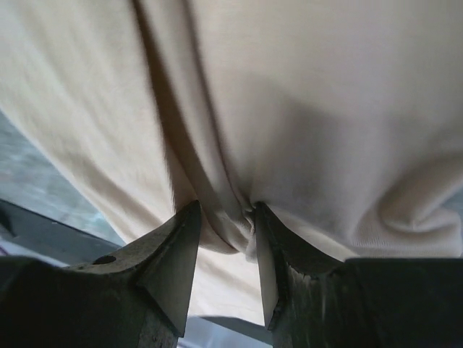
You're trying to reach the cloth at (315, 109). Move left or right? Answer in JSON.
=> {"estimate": "right"}
